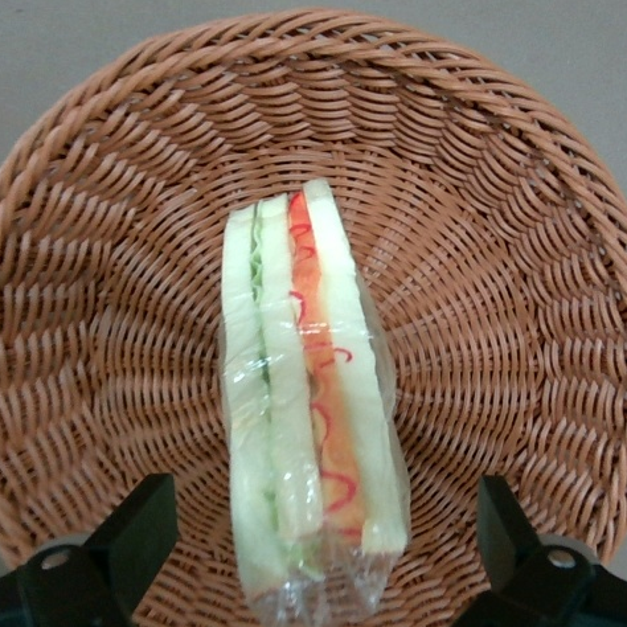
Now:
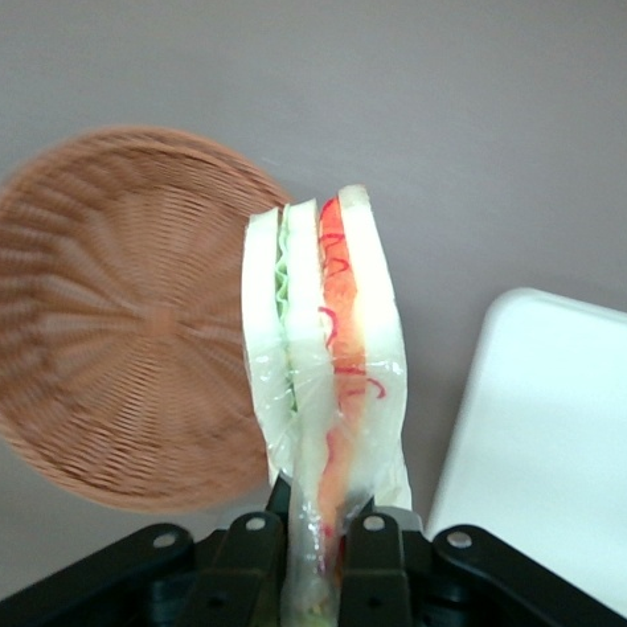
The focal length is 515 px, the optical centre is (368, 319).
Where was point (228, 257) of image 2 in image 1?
[452, 298]
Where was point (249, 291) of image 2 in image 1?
moved
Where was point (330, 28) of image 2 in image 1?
out of view
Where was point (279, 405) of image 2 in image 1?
moved
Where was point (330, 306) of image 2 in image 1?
moved
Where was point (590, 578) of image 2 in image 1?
out of view
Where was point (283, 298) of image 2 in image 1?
moved
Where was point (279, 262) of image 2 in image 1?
moved
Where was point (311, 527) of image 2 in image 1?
moved
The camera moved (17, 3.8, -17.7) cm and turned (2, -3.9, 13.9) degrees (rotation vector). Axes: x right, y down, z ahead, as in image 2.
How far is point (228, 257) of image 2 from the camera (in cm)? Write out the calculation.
Match in image 1: (452, 298)
Lens distortion: small
Corrected for the turn = (452, 298) rotated by (-2, 3.9, -13.9) degrees = (482, 292)
Shift in x = 482 - 228 = 254 px
Pixels from centre = 482 - 368 = 114 px
Depth = (focal length * move right - pixels from centre * move ahead) / shift = (515 * 17 - 114 * (-17.7)) / 254 = (8755 - (-2017.8)) / 254 = 10772.8 / 254 = 42.4 cm
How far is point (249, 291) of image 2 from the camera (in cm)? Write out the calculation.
Match in image 1: it moved, so can't triangulate
Estimated depth: about 16.2 cm
